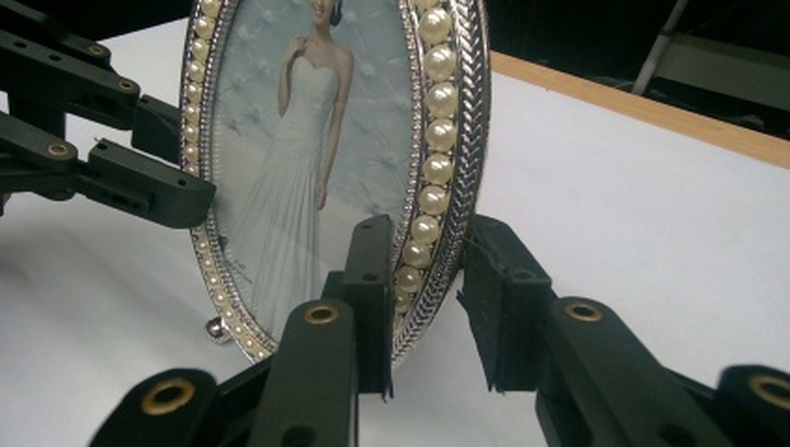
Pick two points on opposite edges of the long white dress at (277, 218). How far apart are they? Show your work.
Real span: about 8.5 cm
Endpoints: (267, 329), (287, 109)
Apparent span = sqrt((287 - 267)^2 + (329 - 109)^2) = 221 px
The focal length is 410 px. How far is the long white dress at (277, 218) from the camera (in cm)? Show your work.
Depth = focal length * real span / apparent span = 410 * 8.5 / 221 = 15.8 cm
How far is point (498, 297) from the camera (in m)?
0.08
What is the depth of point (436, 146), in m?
0.09
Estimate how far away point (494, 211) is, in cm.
26.0
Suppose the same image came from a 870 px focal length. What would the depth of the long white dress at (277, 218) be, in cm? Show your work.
Depth = focal length * real span / apparent span = 870 * 8.5 / 221 = 33.5 cm
